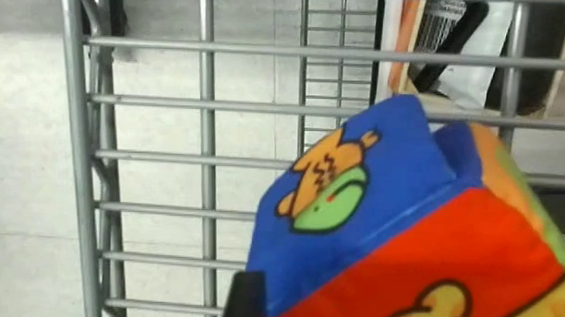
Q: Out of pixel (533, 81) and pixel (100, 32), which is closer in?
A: pixel (100, 32)
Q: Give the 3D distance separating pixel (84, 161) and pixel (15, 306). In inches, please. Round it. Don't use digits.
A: thirty-eight inches
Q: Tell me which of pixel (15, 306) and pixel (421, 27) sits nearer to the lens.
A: pixel (421, 27)
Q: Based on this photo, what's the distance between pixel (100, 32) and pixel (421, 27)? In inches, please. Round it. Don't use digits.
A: fifteen inches
